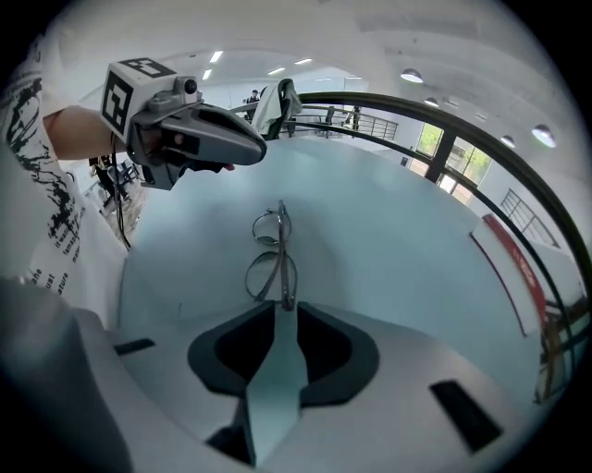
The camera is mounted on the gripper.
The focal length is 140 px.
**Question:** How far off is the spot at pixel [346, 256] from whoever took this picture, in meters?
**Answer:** ~0.163 m

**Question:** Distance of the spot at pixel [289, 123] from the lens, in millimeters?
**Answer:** ~1020 mm

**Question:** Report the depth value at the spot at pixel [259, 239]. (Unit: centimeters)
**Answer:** ~18.4 cm

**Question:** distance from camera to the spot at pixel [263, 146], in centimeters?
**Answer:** ~12.6 cm

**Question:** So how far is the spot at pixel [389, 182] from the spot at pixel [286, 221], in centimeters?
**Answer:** ~30.6 cm

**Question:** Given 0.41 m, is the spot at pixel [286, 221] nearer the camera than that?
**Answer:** Yes

